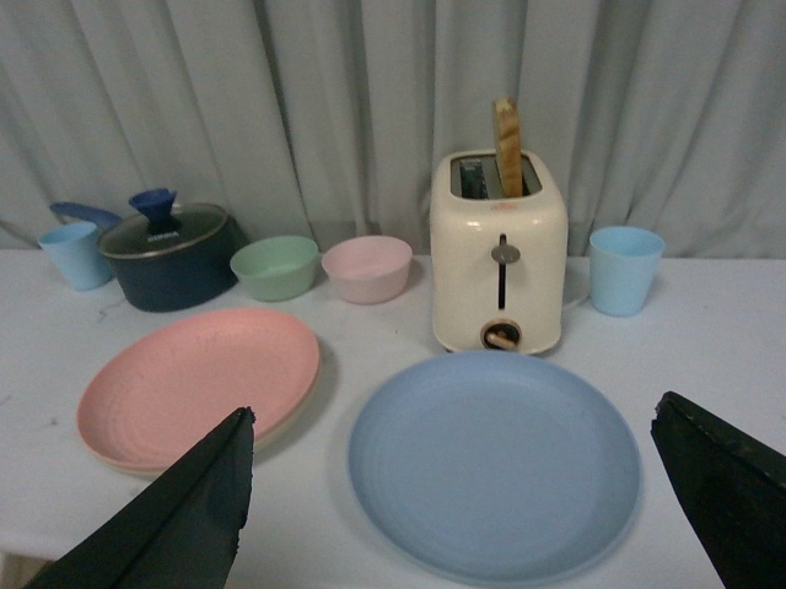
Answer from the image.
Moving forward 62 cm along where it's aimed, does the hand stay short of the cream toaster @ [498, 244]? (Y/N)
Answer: N
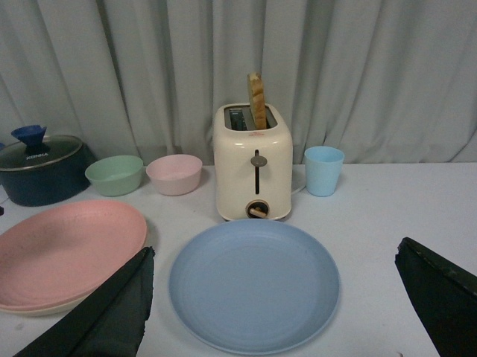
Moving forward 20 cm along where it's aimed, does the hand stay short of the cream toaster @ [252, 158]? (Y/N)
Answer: Y
